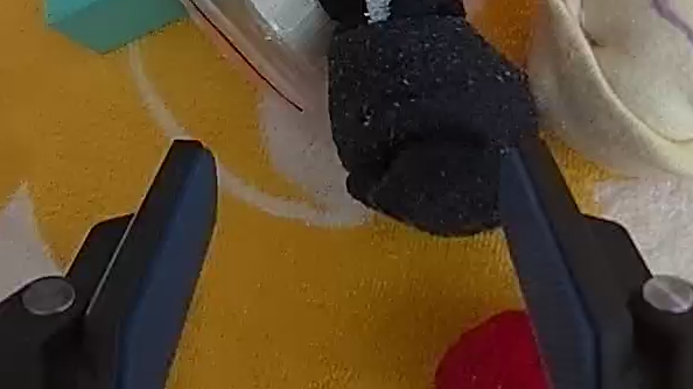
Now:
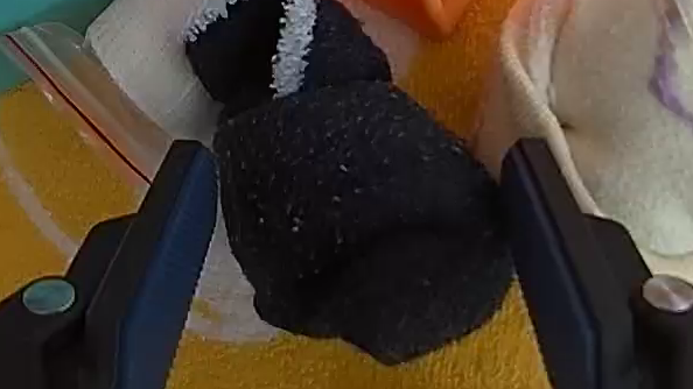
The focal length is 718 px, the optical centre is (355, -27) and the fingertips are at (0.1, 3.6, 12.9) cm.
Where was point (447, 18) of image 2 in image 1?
out of view
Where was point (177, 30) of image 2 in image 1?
out of view
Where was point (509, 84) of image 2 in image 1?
[550, 12]
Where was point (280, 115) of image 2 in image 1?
[368, 37]
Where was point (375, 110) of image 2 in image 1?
[440, 40]
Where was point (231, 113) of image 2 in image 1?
[339, 31]
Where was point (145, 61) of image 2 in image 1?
out of view
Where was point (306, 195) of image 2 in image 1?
[375, 99]
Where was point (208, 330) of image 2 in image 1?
[313, 218]
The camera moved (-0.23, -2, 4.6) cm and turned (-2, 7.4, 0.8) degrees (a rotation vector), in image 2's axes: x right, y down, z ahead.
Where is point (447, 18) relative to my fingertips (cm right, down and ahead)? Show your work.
In image 1: out of view, so can't triangulate
Estimated depth ≈ 15.7 cm
Right of the camera = (x − centre x) × depth ÷ focal length = (447 − 355) × 15.7 ÷ 718 = 2.0 cm
Down from the camera = (y − centre y) × depth ÷ focal length = (18 − (-27)) × 15.7 ÷ 718 = 1.0 cm
Offset = (right, down, depth) − fingertips = (2.0, 1.0, 15.7) − (0.1, 3.6, 12.9) = (1.9, -2.6, 2.8) cm
If I closed now, would that point be between the fingertips? no
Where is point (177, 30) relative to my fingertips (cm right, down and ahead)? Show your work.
In image 1: out of view, so can't triangulate
Estimated depth ≈ 14.1 cm
Right of the camera = (x − centre x) × depth ÷ focal length = (177 − 355) × 14.1 ÷ 718 = -3.5 cm
Down from the camera = (y − centre y) × depth ÷ focal length = (30 − (-27)) × 14.1 ÷ 718 = 1.1 cm
Offset = (right, down, depth) − fingertips = (-3.5, 1.1, 14.1) − (0.1, 3.6, 12.9) = (-3.6, -2.5, 1.2) cm
If I closed now, would that point be between the fingertips? no
